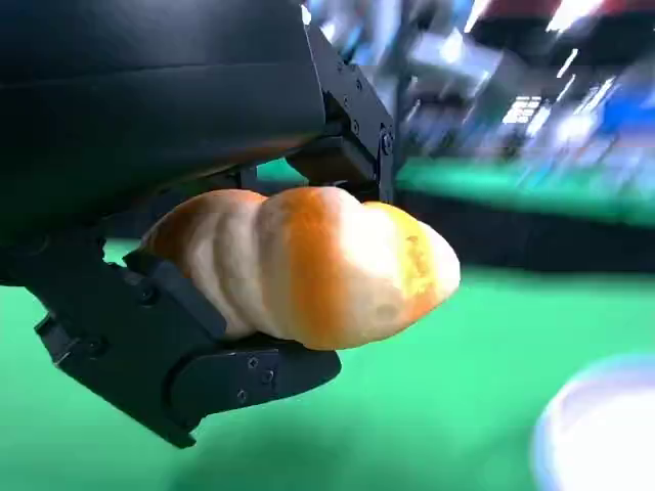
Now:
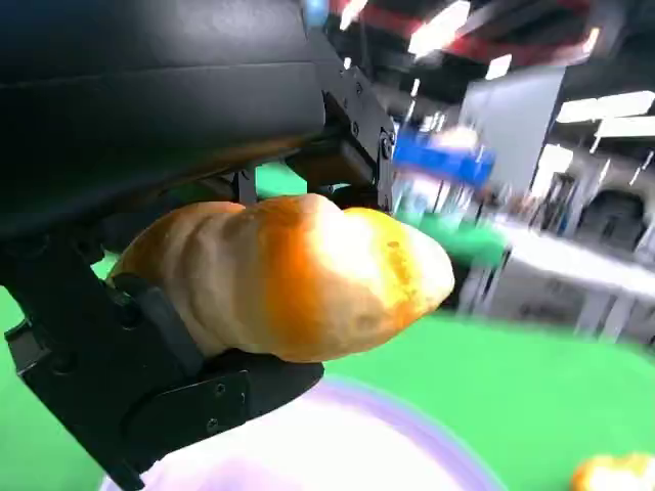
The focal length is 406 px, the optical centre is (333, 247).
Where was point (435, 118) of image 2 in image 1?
[604, 86]
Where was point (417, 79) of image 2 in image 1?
[574, 49]
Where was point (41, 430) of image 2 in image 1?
[407, 430]
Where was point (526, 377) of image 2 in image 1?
out of view
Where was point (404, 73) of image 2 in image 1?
[553, 48]
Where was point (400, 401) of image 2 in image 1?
out of view
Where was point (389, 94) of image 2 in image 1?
[539, 76]
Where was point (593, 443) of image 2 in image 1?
out of view
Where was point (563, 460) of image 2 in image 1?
out of view
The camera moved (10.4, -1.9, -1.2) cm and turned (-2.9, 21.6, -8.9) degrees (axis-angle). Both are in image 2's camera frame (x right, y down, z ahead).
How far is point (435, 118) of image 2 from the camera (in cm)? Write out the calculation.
In image 1: (604, 86)
Lens distortion: small
With the camera's turn undone = (604, 86) rotated by (2.9, -21.6, 8.9) degrees = (442, 117)
Shift in x = 442 - 435 = 7 px, too small to triangulate
Depth: about 453.7 cm
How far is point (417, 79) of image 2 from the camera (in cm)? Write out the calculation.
In image 1: (574, 49)
Lens distortion: small
With the camera's turn undone = (574, 49) rotated by (2.9, -21.6, 8.9) degrees = (426, 78)
Shift in x = 426 - 417 = 9 px, too small to triangulate
Depth: about 448.8 cm
